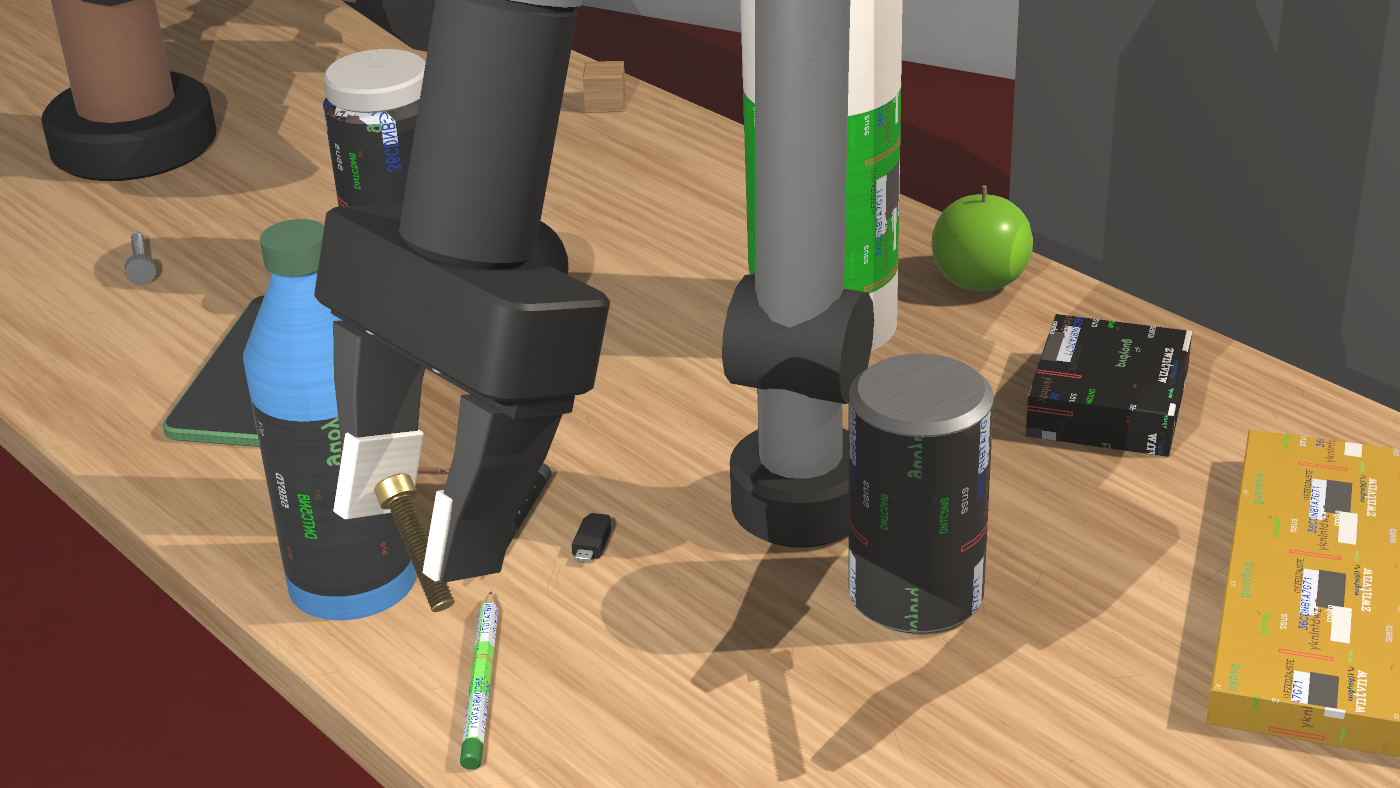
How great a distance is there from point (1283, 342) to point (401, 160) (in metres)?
1.608

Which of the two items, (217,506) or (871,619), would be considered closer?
(871,619)

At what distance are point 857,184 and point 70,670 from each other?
60.97 inches

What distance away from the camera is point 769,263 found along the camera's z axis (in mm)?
951

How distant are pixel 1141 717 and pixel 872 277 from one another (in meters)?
0.336

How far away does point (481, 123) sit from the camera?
0.570 m

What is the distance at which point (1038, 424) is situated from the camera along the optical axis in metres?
1.085

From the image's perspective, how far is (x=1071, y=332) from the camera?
112.8 cm

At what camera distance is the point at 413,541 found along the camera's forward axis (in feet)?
2.063

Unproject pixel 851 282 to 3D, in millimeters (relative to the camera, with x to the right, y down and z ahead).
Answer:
(86, -63, 1138)

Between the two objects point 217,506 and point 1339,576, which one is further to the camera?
point 217,506

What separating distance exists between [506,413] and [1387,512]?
1.877ft

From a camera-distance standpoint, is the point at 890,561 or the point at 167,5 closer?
the point at 890,561

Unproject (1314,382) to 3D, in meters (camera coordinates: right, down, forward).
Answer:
(0.345, -0.006, 1.126)

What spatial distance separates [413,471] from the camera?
64.8cm

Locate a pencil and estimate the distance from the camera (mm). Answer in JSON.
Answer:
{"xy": [479, 685], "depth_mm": 927}

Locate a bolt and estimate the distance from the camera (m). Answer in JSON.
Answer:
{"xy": [412, 533], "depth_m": 0.630}

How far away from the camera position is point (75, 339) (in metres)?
1.219

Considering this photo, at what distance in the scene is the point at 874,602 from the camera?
0.954 m
